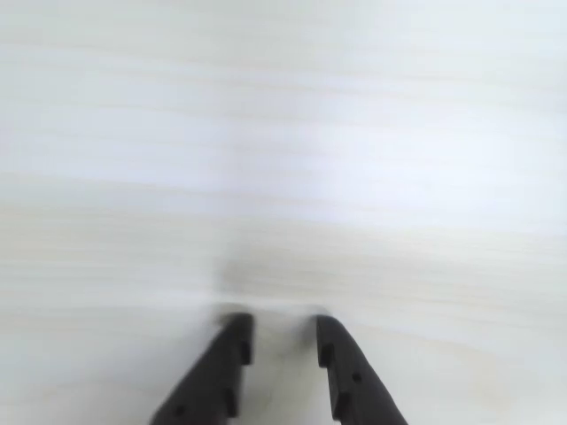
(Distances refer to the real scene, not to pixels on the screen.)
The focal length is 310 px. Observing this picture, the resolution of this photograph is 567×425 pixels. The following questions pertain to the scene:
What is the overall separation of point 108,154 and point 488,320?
162 millimetres

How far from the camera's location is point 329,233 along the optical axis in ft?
0.39

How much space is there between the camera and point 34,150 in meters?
0.12

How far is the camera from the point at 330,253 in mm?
120

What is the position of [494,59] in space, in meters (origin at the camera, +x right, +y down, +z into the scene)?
(0.092, -0.068, 0.119)

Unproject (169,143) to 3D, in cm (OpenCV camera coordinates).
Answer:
(-3.4, -3.4, 11.9)

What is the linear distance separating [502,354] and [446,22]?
133mm

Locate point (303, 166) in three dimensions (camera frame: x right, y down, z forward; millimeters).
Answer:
(17, -26, 119)

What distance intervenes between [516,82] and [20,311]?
21.4 centimetres

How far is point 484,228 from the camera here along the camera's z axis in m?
0.12

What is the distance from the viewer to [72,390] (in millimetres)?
123

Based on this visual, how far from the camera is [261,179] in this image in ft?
0.39

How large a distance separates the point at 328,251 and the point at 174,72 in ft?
0.30

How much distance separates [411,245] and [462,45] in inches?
3.15

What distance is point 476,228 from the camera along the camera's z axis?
12.0 cm

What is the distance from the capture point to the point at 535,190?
12.0 centimetres

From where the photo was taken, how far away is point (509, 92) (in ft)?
0.39

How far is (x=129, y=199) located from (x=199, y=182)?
2.8cm
